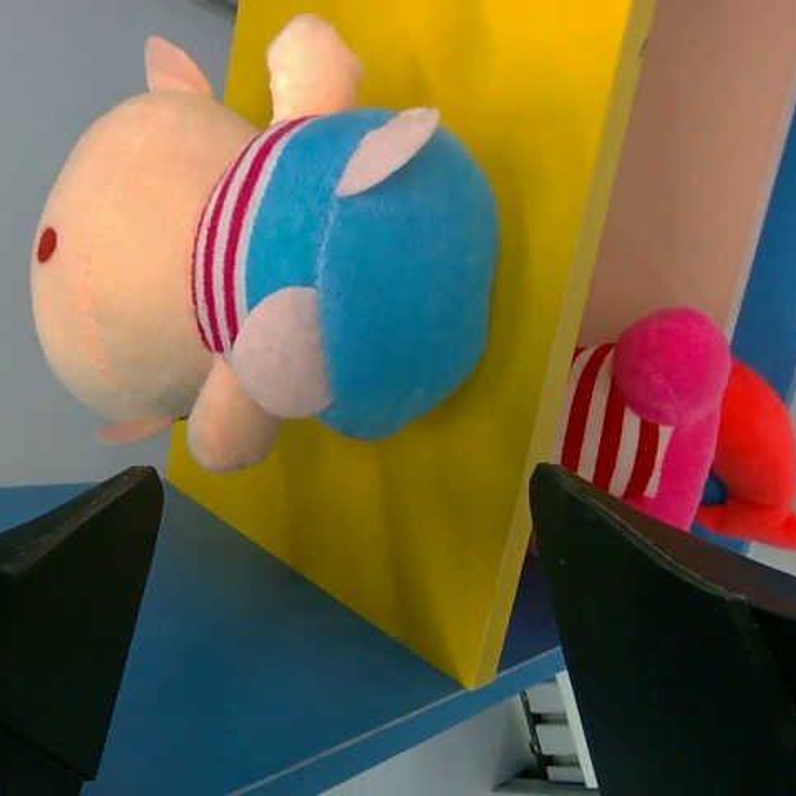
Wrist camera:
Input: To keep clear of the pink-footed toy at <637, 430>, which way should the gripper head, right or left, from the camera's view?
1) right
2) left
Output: 2
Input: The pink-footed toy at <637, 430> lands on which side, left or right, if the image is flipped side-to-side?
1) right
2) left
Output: 2
